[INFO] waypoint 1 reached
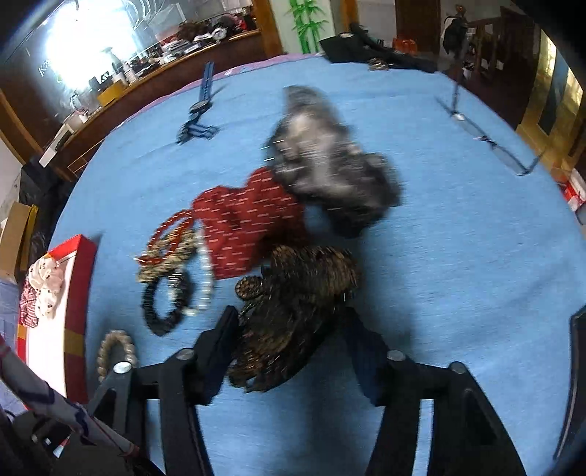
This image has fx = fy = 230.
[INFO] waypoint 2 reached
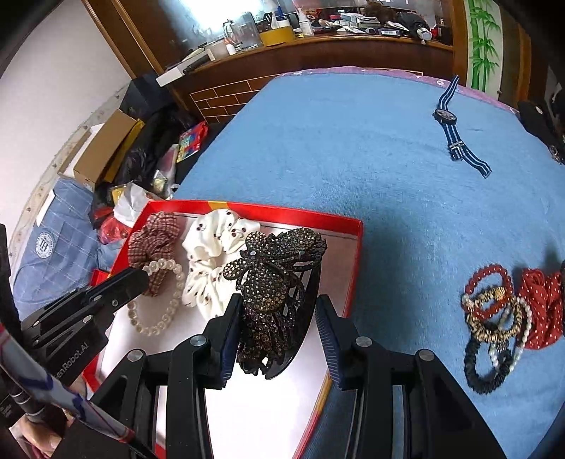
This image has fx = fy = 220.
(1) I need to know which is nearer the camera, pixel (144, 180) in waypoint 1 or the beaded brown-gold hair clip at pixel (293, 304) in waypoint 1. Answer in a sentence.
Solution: Depth-wise, of pixel (144, 180) in waypoint 1 and the beaded brown-gold hair clip at pixel (293, 304) in waypoint 1, the nearer is the beaded brown-gold hair clip at pixel (293, 304) in waypoint 1.
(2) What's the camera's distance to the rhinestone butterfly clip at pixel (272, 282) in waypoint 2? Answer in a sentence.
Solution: The photo places the rhinestone butterfly clip at pixel (272, 282) in waypoint 2 at a depth of 0.098 m.
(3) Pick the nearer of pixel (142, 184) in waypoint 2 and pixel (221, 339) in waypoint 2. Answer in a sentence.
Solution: Comparing how far pixel (142, 184) in waypoint 2 and pixel (221, 339) in waypoint 2 are from the camera, the nearer is pixel (221, 339) in waypoint 2.
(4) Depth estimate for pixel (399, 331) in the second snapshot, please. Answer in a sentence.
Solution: The estimated depth of pixel (399, 331) in the second snapshot from the camera is 0.137 m.
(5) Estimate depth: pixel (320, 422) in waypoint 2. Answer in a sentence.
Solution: Along the camera's viewing axis, pixel (320, 422) in waypoint 2 is 0.120 m out.
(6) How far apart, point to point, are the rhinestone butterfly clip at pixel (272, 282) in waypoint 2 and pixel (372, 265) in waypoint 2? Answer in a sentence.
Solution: The rhinestone butterfly clip at pixel (272, 282) in waypoint 2 and pixel (372, 265) in waypoint 2 are 0.108 m apart.
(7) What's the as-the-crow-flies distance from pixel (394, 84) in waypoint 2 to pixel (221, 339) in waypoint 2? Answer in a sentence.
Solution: Taking depth into account, pixel (394, 84) in waypoint 2 and pixel (221, 339) in waypoint 2 are 0.494 m apart.
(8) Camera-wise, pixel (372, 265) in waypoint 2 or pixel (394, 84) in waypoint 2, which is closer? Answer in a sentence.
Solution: Depth-wise, of pixel (372, 265) in waypoint 2 and pixel (394, 84) in waypoint 2, the nearer is pixel (372, 265) in waypoint 2.
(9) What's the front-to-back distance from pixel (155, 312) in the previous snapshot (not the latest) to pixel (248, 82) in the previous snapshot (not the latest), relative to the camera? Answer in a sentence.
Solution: Pixel (248, 82) in the previous snapshot (not the latest) sits deeper in the scene than pixel (155, 312) in the previous snapshot (not the latest), by 0.184 m.
